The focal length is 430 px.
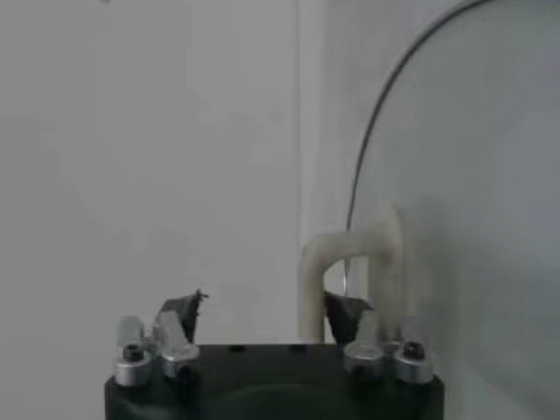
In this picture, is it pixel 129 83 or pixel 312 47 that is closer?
pixel 312 47

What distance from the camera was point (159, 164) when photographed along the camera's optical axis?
53.7cm

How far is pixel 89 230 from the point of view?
52.6cm

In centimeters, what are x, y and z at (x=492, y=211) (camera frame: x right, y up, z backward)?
(8.6, 0.0, -18.3)

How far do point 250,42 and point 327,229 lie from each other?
275 millimetres

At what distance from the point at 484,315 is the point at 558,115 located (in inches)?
3.41

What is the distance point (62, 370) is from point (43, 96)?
353 mm

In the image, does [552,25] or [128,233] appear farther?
[128,233]

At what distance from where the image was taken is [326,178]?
1.410 feet

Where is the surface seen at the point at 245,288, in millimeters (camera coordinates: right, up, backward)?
(-48, -105, -571)

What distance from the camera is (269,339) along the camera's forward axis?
22.90 inches

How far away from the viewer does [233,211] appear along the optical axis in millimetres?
560

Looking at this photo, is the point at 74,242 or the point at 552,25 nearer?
the point at 552,25

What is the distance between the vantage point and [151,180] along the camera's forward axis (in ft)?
1.761

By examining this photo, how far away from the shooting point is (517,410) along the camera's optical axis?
0.566 ft

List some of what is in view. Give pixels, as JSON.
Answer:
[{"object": "arched handle", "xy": [356, 269]}]

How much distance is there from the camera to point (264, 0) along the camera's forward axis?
0.539m

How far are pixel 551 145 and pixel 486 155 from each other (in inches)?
1.32
